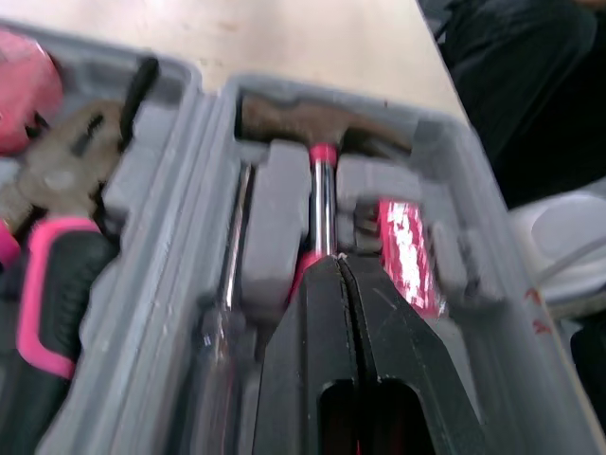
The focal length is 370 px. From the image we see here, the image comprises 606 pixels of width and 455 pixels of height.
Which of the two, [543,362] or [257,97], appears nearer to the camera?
[543,362]

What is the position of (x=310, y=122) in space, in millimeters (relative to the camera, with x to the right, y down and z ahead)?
(2, -45, 157)

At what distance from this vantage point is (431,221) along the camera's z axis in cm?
14.8

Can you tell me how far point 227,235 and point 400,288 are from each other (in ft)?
0.185

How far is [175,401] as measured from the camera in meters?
0.086

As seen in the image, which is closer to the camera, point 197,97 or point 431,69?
point 197,97

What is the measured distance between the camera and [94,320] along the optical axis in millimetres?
90

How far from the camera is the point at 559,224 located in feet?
0.878

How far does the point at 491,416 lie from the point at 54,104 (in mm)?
183

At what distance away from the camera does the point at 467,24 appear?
75.3 cm

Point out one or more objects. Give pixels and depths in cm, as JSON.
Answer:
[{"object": "hammer", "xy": [306, 119], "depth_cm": 15.8}]

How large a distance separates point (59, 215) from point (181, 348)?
0.053 metres

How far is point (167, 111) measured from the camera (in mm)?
144

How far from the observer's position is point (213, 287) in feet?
0.343

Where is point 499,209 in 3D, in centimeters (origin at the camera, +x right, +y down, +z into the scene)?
(7.6, -0.8, 14.4)

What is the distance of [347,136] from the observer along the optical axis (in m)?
0.159

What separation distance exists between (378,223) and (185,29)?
0.169 metres

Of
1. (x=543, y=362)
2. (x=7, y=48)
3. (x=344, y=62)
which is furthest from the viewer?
(x=344, y=62)
